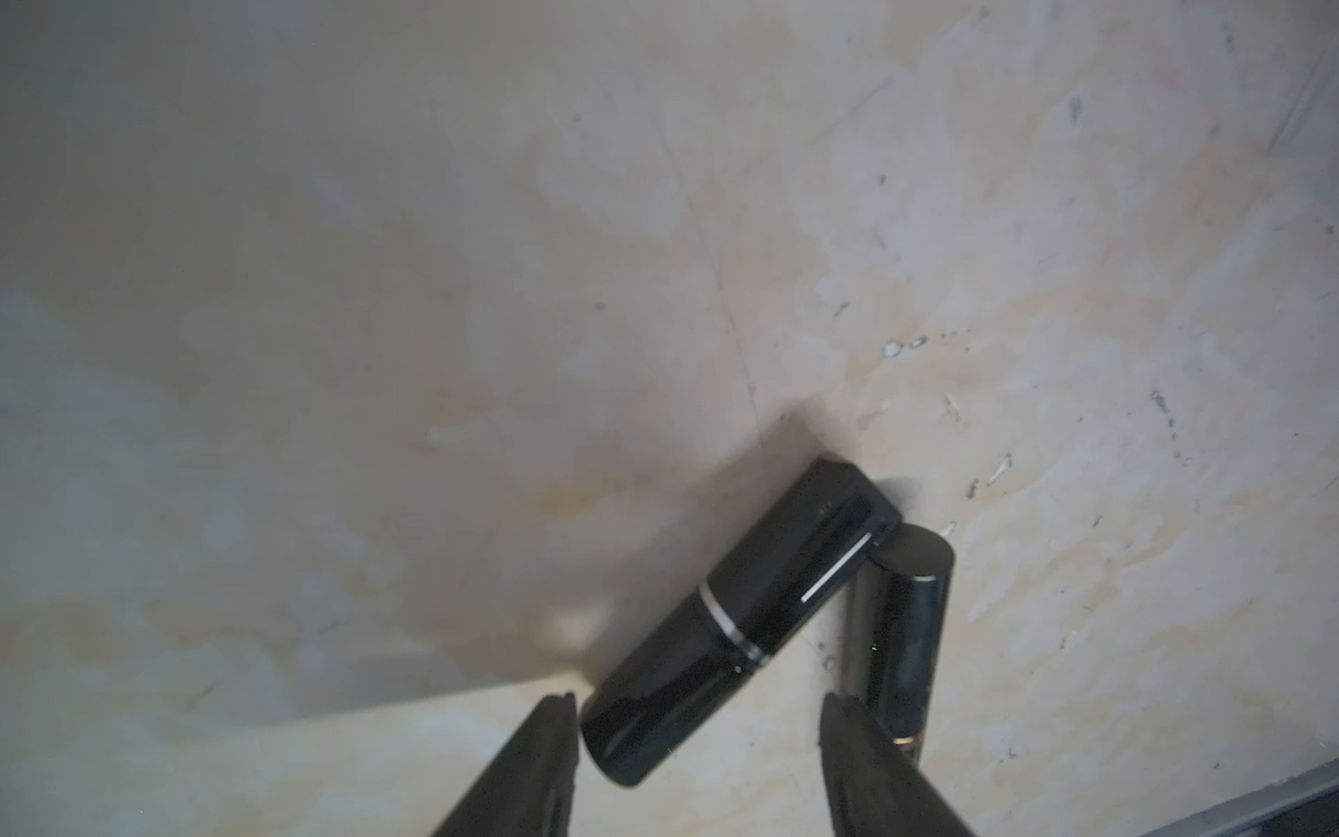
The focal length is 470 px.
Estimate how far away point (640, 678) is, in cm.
9.6
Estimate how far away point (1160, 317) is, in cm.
11.0
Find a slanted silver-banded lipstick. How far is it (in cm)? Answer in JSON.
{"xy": [747, 616], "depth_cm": 9.2}
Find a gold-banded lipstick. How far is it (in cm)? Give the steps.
Position in the image: (902, 637)
Endpoints: (871, 635), (938, 647)
Span in pixels = √((938 - 871)² + (647 - 635)²) = 68 px
Real span ≈ 1.5 cm
Distance from the camera = focal length × real span / span in pixels = 470 × 1.5 / 68 = 10.4 cm
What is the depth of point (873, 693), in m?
0.113
